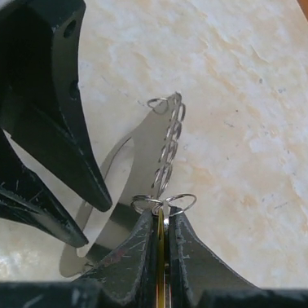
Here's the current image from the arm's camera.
Input: Which of pixel <208, 25> or pixel <9, 270> is the shorter distance from the camera? Answer in JSON.
Output: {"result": "pixel <9, 270>"}
Input: What depth does the camera see pixel <221, 141> at? Report lengths in centimetres. Answer in JSON.
Output: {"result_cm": 31.3}
Input: Are the camera and pixel <65, 181> separated by more than 45 cm? Answer in JSON.
Output: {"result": false}
Input: Identify the one closer to the camera: pixel <243, 19> or pixel <191, 186>. Answer in JSON.
Output: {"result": "pixel <191, 186>"}
Input: I want to know how far pixel <193, 99> is from the camera. Report lengths in centimetres. Answer in JSON.
Output: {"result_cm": 31.9}
Input: How long would a straight line from pixel <208, 25> to pixel <243, 19> be? Report lengths in centimetres. Answer in JSON.
Output: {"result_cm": 4.9}
